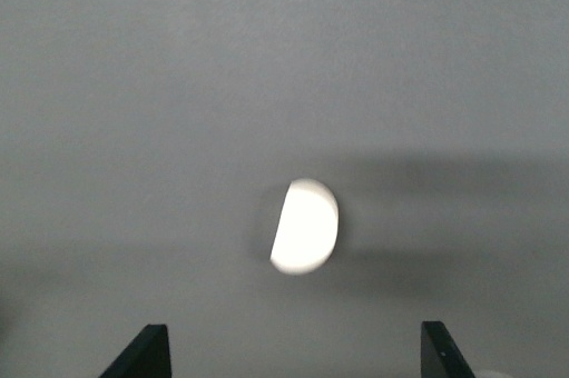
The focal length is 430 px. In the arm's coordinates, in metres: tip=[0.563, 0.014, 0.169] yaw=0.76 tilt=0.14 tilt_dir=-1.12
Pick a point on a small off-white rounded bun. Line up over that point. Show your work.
Small off-white rounded bun: pixel (306, 234)
Where the gripper would land: (318, 230)
Error right in the picture: about -0.008 m
Error up in the picture: about -0.002 m
Picture right, in the arm's axes = (cos(yaw), sin(yaw)) = (cos(0.76), sin(0.76)) = (0.725, 0.689)
Picture up, in the arm's axes = (-sin(yaw), cos(yaw)) = (-0.689, 0.725)
Move = error right * picture right + error up * picture up = -0.008 * (0.725, 0.689) + (-0.002) * (-0.689, 0.725) = (-0.004, -0.007) m
Target = tip + move = (0.563, 0.014) + (-0.004, -0.007) = (0.559, 0.007) m
Distance to move = sqrt((-0.004)^2 + (-0.007)^2) = 0.008 m
Lined up before the move (within 0.02 m)? 0.008 < 0.02, so yes
